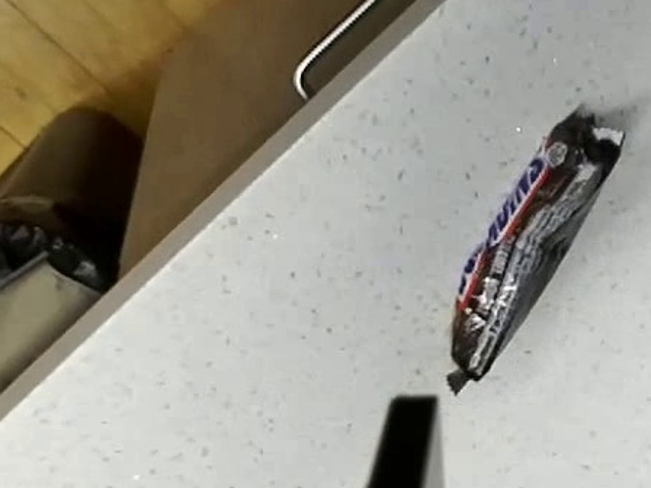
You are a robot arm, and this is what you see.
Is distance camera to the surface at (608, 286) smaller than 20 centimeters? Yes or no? No.
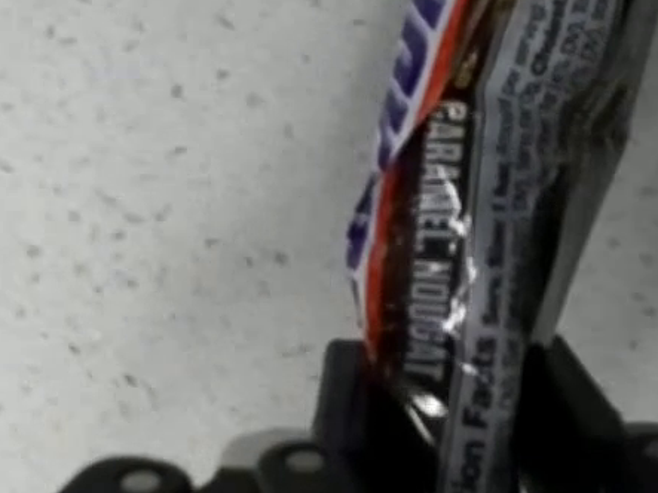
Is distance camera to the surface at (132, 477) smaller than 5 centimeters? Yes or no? No.
